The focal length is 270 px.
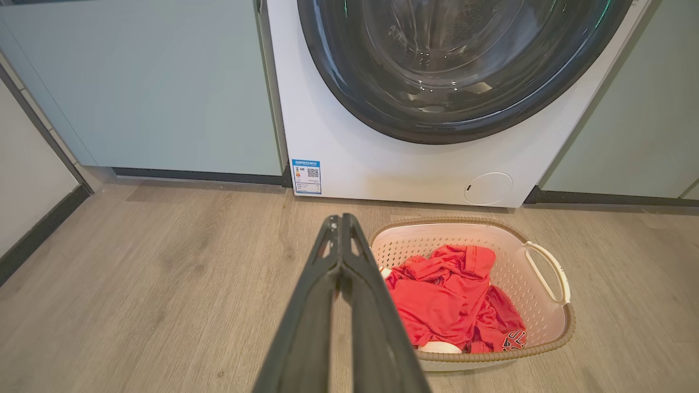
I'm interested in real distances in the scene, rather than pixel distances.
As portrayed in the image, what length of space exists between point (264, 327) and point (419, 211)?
1.509 feet

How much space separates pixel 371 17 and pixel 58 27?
22.69 inches

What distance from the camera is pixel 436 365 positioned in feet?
1.34

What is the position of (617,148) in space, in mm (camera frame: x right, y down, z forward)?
(609, -92, 578)

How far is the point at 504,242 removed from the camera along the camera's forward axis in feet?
1.62

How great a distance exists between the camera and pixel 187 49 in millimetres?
481

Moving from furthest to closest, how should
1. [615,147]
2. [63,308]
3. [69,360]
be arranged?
[615,147]
[63,308]
[69,360]

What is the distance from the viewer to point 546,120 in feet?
1.72

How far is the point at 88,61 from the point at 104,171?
39.3 centimetres

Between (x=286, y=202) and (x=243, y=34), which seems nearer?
(x=243, y=34)

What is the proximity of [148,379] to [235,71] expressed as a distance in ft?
1.85

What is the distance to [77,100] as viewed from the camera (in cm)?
56.3

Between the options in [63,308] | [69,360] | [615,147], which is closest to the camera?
[69,360]

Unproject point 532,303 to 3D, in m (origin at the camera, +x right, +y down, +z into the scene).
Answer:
(0.310, 0.193, 0.440)

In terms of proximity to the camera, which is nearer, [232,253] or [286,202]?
[232,253]

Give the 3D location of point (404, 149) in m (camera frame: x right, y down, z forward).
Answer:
(0.125, -0.086, 0.593)

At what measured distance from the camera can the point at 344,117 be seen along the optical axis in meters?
0.55

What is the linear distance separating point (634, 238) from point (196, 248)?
3.709 feet

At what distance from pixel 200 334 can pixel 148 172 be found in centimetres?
48.6

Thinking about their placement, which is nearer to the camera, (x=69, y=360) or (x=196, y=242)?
(x=69, y=360)

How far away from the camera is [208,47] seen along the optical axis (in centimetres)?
47.8

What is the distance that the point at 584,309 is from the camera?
0.54m

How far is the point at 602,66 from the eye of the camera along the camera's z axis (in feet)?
1.48
